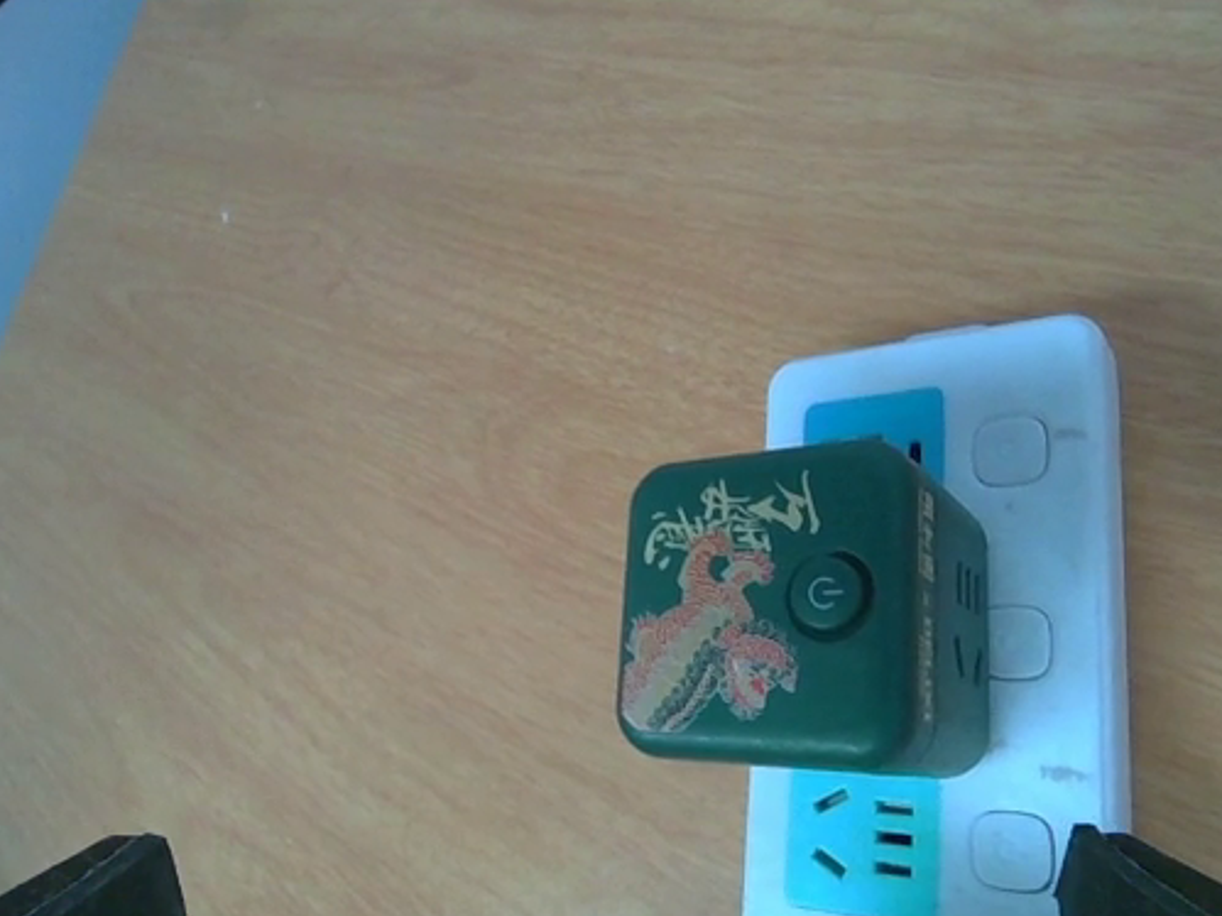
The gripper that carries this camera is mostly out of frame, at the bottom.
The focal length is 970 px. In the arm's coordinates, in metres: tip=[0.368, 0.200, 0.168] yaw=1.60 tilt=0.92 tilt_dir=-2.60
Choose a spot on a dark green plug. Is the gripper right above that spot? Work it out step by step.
Dark green plug: pixel (804, 598)
Going straight down, the gripper lands at: (950, 871)
Error right in the image ~ -0.004 m
Error up in the image ~ 0.044 m
Image right, in the arm's axes = (cos(yaw), sin(yaw)) = (cos(1.60), sin(1.60)) = (-0.029, 1.000)
Image up, in the arm's axes = (-sin(yaw), cos(yaw)) = (-1.000, -0.029)
Move = error right * image right + error up * image up = -0.004 * (-0.029, 1.000) + 0.044 * (-1.000, -0.029) = (-0.044, -0.005) m
New position = tip + move = (0.368, 0.200) + (-0.044, -0.005) = (0.324, 0.195) m
Length of the move = sqrt((-0.044)**2 + (-0.005)**2) = 0.044 m
Lined up (within 0.02 m)? 0.044 >= 0.02, so no
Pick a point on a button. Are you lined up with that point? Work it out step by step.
Button: pixel (1012, 843)
Going straight down, the gripper lands at: (950, 871)
Error right in the image ~ 0.013 m
Error up in the image ~ 0.006 m
Image right, in the arm's axes = (cos(yaw), sin(yaw)) = (cos(1.60), sin(1.60)) = (-0.029, 1.000)
Image up, in the arm's axes = (-sin(yaw), cos(yaw)) = (-1.000, -0.029)
Move = error right * image right + error up * image up = 0.013 * (-0.029, 1.000) + 0.006 * (-1.000, -0.029) = (-0.006, 0.013) m
New position = tip + move = (0.368, 0.200) + (-0.006, 0.013) = (0.362, 0.213) m
Length of the move = sqrt((-0.006)**2 + 0.013**2) = 0.014 m
Lined up (within 0.02 m)? 0.014 < 0.02, so yes
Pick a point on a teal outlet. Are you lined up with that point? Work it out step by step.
Teal outlet: pixel (865, 831)
Going straight down, the gripper lands at: (950, 871)
Error right in the image ~ -0.017 m
Error up in the image ~ 0.008 m
Image right, in the arm's axes = (cos(yaw), sin(yaw)) = (cos(1.60), sin(1.60)) = (-0.029, 1.000)
Image up, in the arm's axes = (-sin(yaw), cos(yaw)) = (-1.000, -0.029)
Move = error right * image right + error up * image up = -0.017 * (-0.029, 1.000) + 0.008 * (-1.000, -0.029) = (-0.008, -0.017) m
New position = tip + move = (0.368, 0.200) + (-0.008, -0.017) = (0.360, 0.183) m
Length of the move = sqrt((-0.008)**2 + (-0.017)**2) = 0.019 m
Lined up (within 0.02 m)? 0.019 < 0.02, so yes
